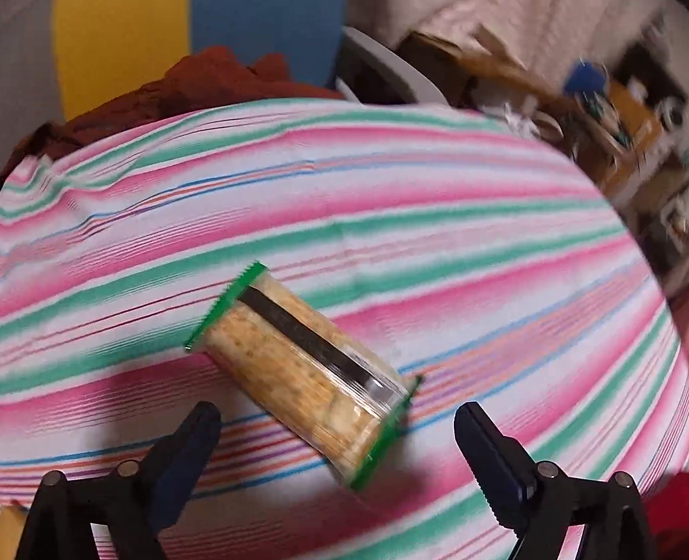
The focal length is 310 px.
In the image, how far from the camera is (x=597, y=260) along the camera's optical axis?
24.5 cm

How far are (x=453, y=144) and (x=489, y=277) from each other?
0.163m

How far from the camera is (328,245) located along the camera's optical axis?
0.600ft

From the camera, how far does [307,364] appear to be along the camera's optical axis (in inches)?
4.82

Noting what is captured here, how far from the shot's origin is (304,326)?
13.1 cm

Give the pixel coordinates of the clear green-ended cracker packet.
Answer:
(306, 384)

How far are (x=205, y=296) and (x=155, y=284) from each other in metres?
0.033

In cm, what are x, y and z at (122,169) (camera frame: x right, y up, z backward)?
(-18.0, 9.8, -19.3)

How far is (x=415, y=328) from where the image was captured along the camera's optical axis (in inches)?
6.40

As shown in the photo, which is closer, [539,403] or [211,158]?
[539,403]

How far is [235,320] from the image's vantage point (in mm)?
129

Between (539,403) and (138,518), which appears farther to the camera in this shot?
(539,403)

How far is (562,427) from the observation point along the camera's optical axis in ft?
0.462

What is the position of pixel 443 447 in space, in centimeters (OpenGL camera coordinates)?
(4.9, -8.0, -12.8)

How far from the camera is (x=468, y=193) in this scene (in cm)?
23.9

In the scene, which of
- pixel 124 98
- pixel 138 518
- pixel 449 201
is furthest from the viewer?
pixel 124 98

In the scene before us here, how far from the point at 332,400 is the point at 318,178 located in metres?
0.154

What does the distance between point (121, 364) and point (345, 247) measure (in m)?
0.143
